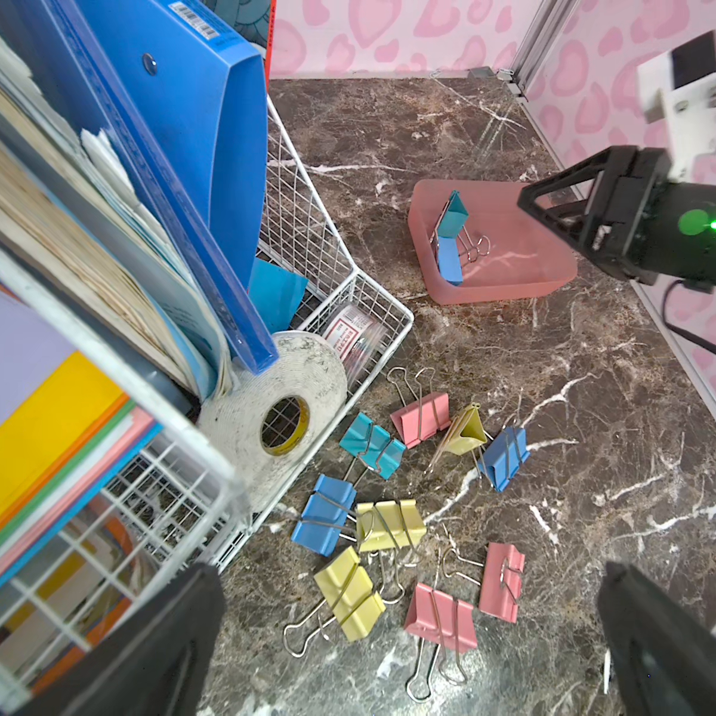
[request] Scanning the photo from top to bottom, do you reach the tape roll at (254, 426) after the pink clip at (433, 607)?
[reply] no
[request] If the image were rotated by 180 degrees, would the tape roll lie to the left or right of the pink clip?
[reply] right
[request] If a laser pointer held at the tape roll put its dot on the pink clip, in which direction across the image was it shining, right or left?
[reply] right
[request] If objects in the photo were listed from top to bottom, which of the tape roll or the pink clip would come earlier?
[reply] the tape roll
